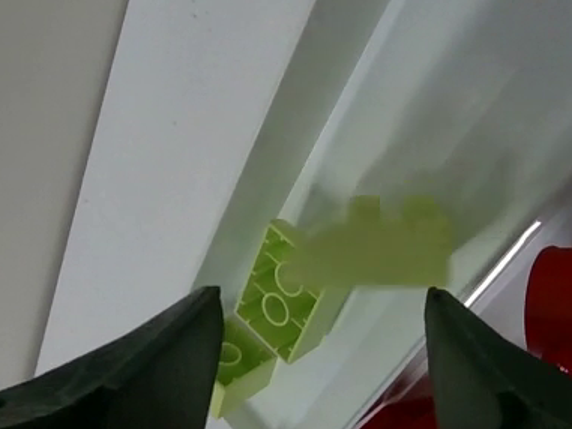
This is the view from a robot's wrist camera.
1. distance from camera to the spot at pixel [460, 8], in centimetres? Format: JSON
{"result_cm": 16.4}
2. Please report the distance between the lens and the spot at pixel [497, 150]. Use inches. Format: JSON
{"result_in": 6.6}
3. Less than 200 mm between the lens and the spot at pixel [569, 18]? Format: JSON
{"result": true}
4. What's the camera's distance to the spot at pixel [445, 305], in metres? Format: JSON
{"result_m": 0.127}
